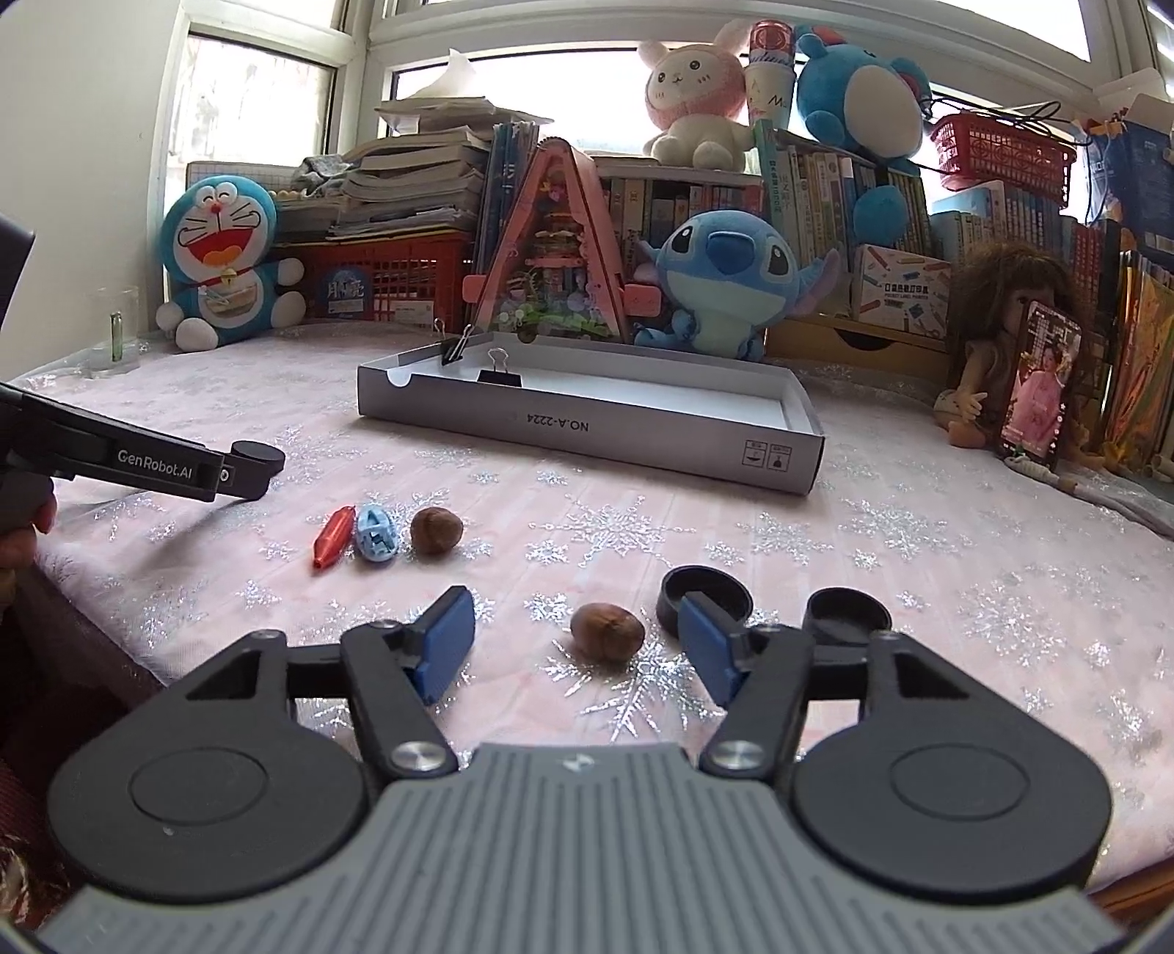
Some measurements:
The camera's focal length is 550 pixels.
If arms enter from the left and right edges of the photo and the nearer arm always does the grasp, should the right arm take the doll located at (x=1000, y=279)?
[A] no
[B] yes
B

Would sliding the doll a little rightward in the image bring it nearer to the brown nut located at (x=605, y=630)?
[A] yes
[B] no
B

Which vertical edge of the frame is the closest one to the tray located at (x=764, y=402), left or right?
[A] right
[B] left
A

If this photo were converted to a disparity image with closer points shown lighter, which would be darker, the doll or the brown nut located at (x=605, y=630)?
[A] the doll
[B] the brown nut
A

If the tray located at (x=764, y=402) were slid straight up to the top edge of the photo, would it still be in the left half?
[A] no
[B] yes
A

